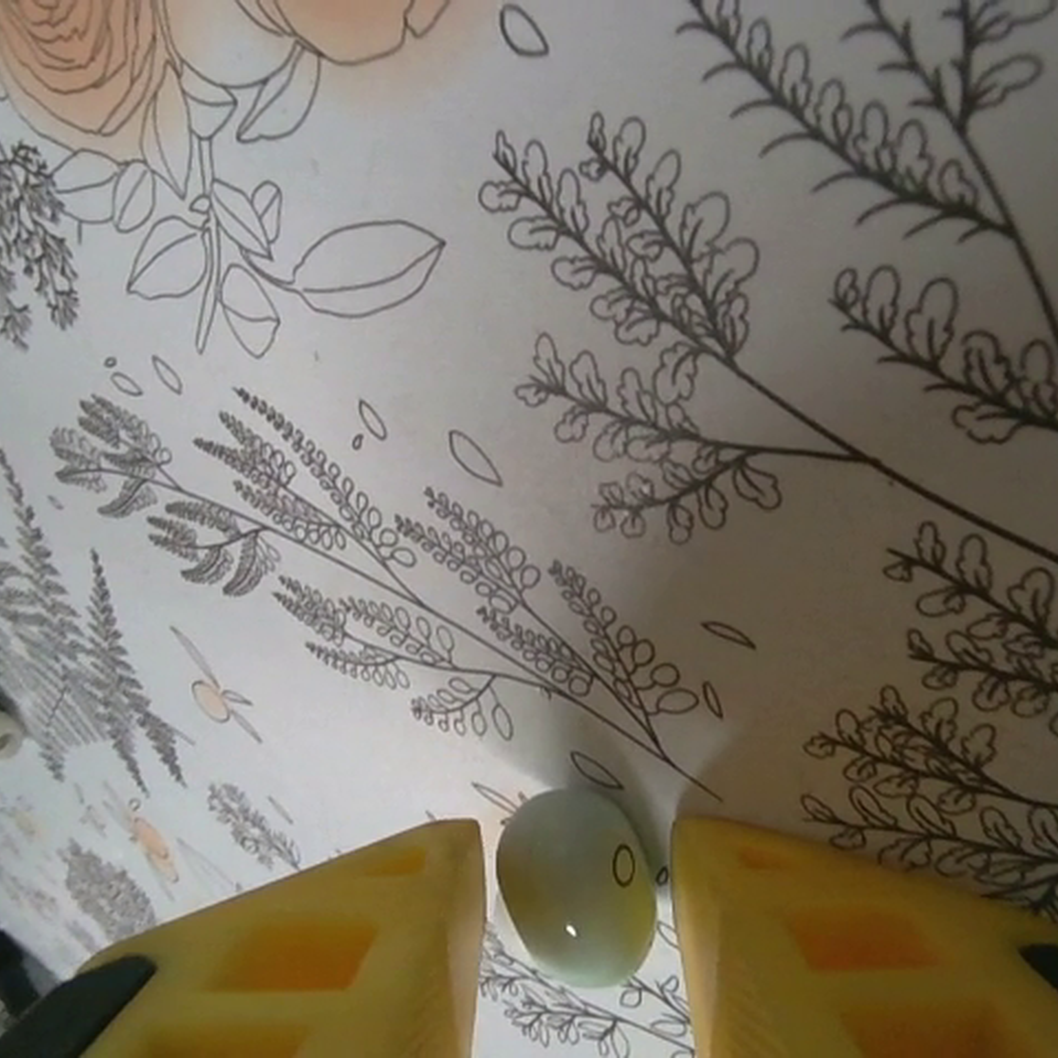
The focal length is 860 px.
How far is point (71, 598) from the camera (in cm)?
15.2
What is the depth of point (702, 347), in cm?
6.6
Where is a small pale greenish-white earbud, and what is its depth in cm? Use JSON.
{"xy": [574, 887], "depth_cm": 8.9}
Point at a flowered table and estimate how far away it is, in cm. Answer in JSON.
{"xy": [898, 331], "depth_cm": 5.8}
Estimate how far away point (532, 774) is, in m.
0.101
